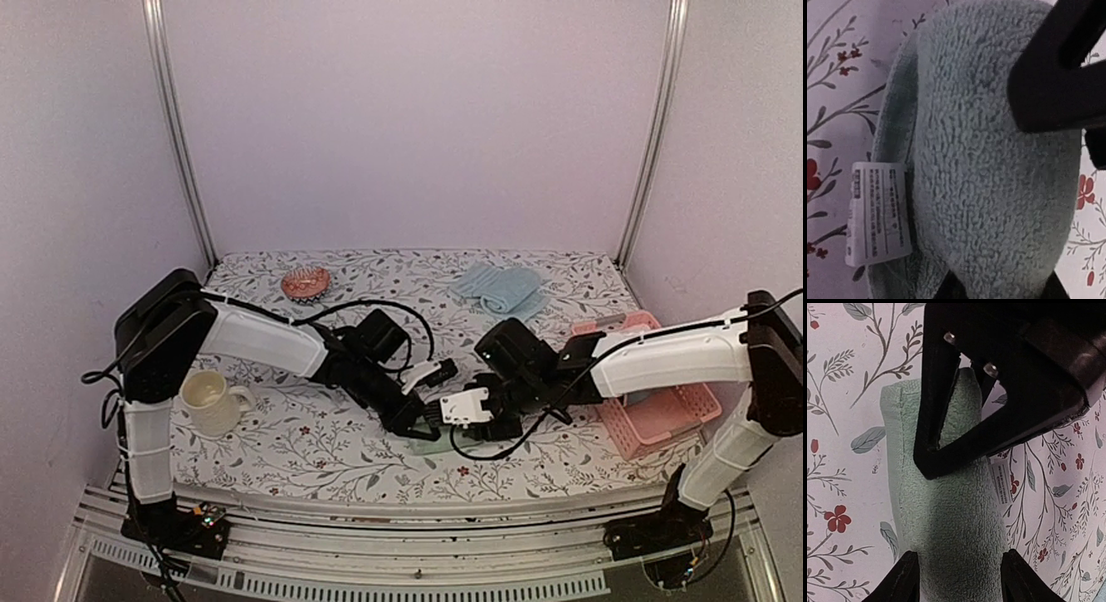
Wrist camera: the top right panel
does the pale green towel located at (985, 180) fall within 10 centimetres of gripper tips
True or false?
True
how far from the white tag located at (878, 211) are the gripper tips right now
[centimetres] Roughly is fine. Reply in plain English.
Around 5 centimetres to the white tag located at (878, 211).
